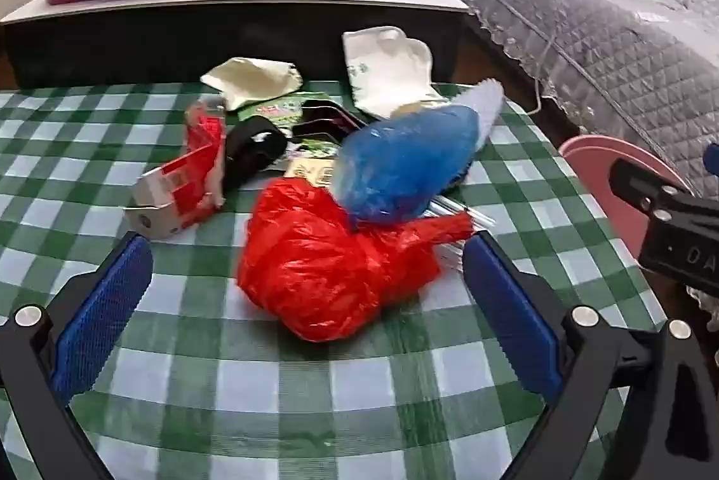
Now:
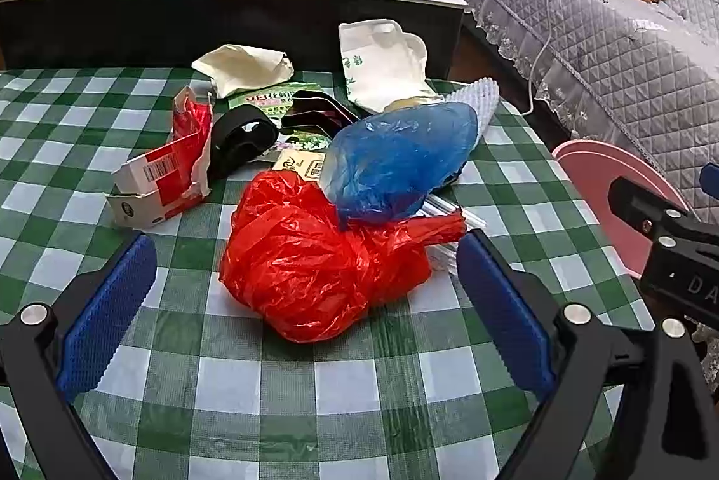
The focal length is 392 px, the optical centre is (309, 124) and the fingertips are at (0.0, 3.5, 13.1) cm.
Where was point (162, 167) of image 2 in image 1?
[177, 179]
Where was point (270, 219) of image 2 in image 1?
[282, 224]
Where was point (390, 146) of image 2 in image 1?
[395, 150]
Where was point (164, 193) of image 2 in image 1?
[180, 204]
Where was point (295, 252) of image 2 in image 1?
[308, 254]
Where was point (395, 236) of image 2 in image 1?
[404, 236]
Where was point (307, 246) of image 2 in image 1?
[319, 248]
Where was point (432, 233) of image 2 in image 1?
[440, 232]
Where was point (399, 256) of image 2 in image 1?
[408, 255]
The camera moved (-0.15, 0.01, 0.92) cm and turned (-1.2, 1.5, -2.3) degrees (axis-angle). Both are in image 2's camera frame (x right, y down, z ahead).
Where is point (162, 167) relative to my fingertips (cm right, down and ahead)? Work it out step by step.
In image 1: (177, 179)
Lens distortion: small
Corrected for the turn = (177, 179) rotated by (1.2, -1.5, 2.3) degrees = (164, 166)
Disparity in x = 164 − 162 = 2 px, too small to triangulate
Depth by eye ≈ 23.1 cm
Right of the camera ≈ -9.1 cm
Down from the camera ≈ 2.7 cm
Offset = (right, down, depth) − fingertips = (-9.1, 2.7, 23.1) − (0.0, 3.5, 13.1) = (-9.1, -0.8, 10.0) cm
Between the fingers? no
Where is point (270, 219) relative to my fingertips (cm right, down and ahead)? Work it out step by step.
In image 1: (282, 224)
Lens distortion: small
Corrected for the turn = (282, 224) rotated by (1.2, -1.5, 2.3) degrees = (268, 214)
Disparity in y = 214 − 219 = -5 px, too small to triangulate
Depth by eye ≈ 17.8 cm
Right of the camera = (x − centre x) × depth / focal length = (270 − 309) × 17.8 / 392 = -1.8 cm
Down from the camera = (y − centre y) × depth / focal length = (219 − 124) × 17.8 / 392 = 4.3 cm
Offset = (right, down, depth) − fingertips = (-1.8, 4.3, 17.8) − (0.0, 3.5, 13.1) = (-1.8, 0.8, 4.7) cm
Between the fingers? no
